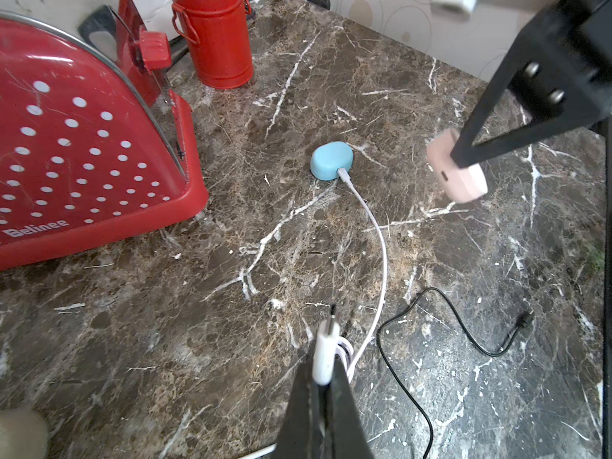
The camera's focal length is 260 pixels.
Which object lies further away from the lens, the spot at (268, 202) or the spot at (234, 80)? The spot at (234, 80).
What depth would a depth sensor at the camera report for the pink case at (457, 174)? 205 mm.
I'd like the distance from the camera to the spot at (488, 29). 467 mm.
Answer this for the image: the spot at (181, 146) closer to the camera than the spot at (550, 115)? No.
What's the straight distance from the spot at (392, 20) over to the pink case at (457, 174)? 506 mm.
